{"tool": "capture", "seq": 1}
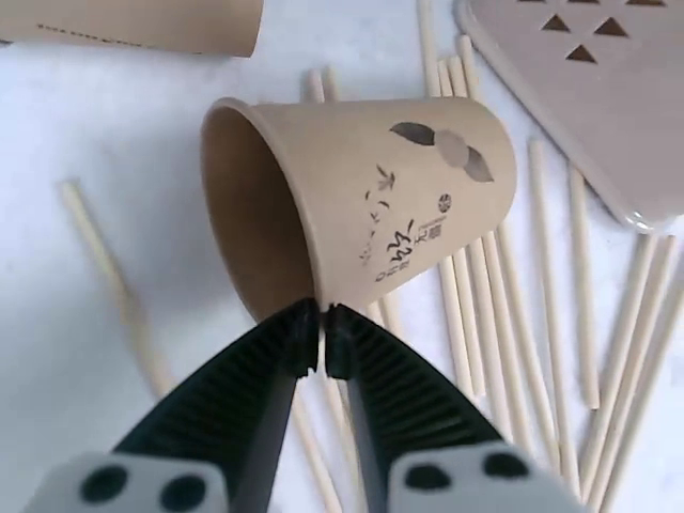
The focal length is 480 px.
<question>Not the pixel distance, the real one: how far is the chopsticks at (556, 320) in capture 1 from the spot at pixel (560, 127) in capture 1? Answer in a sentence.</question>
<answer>The estimated distance from the spot at pixel (560, 127) in capture 1 to the chopsticks at (556, 320) in capture 1 is 8.3 centimetres.</answer>
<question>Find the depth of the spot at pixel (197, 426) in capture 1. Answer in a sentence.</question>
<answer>Relative to the camera, the spot at pixel (197, 426) in capture 1 sits at a depth of 8.8 centimetres.</answer>
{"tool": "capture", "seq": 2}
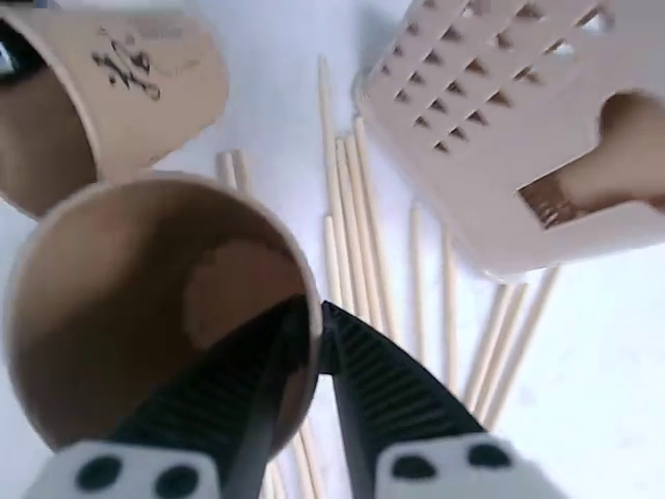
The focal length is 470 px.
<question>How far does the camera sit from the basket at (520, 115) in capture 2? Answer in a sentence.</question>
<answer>The range from the camera to the basket at (520, 115) in capture 2 is 17.3 centimetres.</answer>
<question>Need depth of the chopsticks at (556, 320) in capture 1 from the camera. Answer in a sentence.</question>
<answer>The chopsticks at (556, 320) in capture 1 appears at a camera distance of 21.3 centimetres.</answer>
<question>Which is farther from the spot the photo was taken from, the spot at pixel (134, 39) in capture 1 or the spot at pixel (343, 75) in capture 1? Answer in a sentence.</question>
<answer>Depth comparison of the spot at pixel (134, 39) in capture 1 and the spot at pixel (343, 75) in capture 1: the farther is the spot at pixel (343, 75) in capture 1.</answer>
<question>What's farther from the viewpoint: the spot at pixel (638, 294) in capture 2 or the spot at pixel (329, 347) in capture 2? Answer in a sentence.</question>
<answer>Of the spot at pixel (638, 294) in capture 2 and the spot at pixel (329, 347) in capture 2, the one with the larger depth is the spot at pixel (638, 294) in capture 2.</answer>
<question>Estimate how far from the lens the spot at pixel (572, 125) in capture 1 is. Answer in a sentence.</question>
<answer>Relative to the camera, the spot at pixel (572, 125) in capture 1 sits at a depth of 20.3 centimetres.</answer>
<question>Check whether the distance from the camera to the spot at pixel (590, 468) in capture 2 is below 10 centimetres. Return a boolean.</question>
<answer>false</answer>
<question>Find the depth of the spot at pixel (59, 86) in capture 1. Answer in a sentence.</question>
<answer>The distance between the lens and the spot at pixel (59, 86) in capture 1 is 18.6 centimetres.</answer>
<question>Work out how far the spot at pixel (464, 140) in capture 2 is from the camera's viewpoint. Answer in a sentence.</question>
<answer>The z-distance from the camera to the spot at pixel (464, 140) in capture 2 is 20.5 centimetres.</answer>
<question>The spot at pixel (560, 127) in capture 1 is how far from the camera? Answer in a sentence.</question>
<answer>The z-distance from the camera to the spot at pixel (560, 127) in capture 1 is 20.7 centimetres.</answer>
